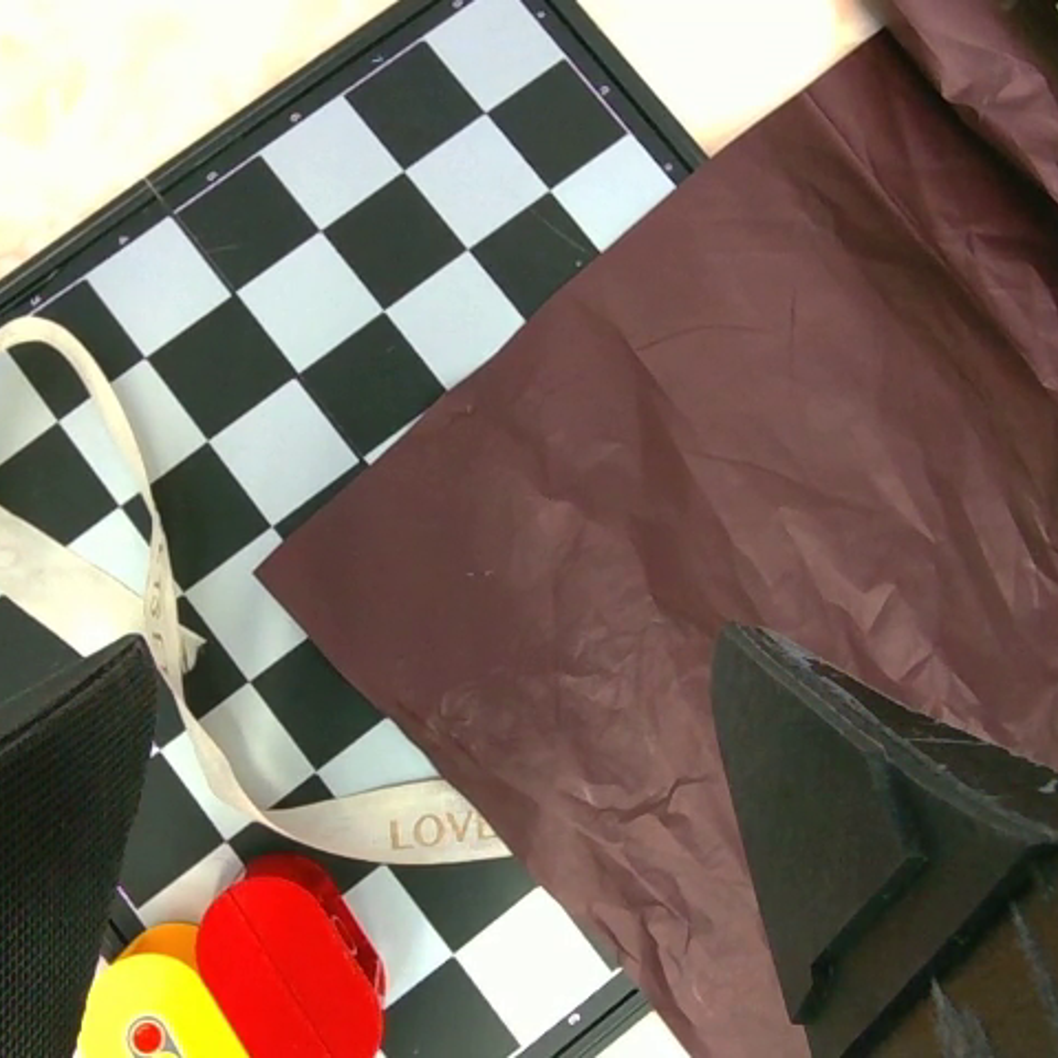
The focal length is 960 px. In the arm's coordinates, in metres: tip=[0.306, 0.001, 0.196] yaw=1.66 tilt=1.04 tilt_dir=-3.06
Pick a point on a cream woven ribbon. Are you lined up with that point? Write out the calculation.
Cream woven ribbon: at (400, 825)
Where the gripper would land if it went straight down: (434, 670)
Offset right in the image ≈ -0.010 m
Offset up in the image ≈ -0.048 m
Image right, in the arm's axes = (cos(yaw), sin(yaw)) = (cos(1.66), sin(1.66)) = (-0.089, 0.996)
Image up, in the arm's axes = (-sin(yaw), cos(yaw)) = (-0.996, -0.089)
Move = offset right * image right + offset up * image up = -0.010 * (-0.089, 0.996) + (-0.048) * (-0.996, -0.089) = (0.049, -0.006) m
Goal = tip + move = (0.306, 0.001) + (0.049, -0.006) = (0.355, -0.005) m
Length of the move = sqrt(0.049^2 + (-0.006)^2) = 0.049 m
Lined up (within 0.02 m)? 0.049 >= 0.02, so no
